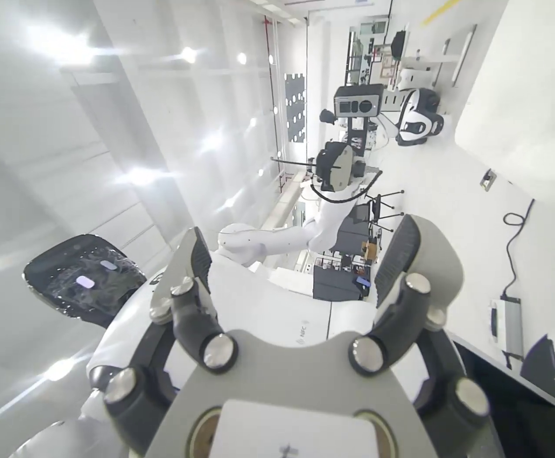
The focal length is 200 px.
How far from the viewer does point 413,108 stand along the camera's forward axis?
6.456 feet

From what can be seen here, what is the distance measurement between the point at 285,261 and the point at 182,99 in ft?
18.558

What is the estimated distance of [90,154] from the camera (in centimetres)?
354.5

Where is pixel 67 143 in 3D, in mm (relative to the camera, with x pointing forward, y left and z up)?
(3281, 3266, 1366)

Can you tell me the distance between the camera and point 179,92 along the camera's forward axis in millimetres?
4274

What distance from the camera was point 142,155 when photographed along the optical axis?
4.172m

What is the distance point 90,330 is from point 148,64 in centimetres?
472.2

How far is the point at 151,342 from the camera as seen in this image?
73 mm

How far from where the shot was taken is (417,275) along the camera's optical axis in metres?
0.069

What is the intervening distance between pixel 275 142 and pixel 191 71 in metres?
3.667

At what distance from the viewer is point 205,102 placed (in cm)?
479.6

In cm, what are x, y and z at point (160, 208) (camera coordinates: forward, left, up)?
(475.5, 268.2, 50.3)

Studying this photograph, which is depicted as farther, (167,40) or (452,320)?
(167,40)

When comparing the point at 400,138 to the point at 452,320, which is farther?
the point at 400,138

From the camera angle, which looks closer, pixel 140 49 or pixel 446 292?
pixel 446 292

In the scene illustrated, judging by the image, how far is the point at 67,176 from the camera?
3.387 metres

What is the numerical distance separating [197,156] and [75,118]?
2135mm
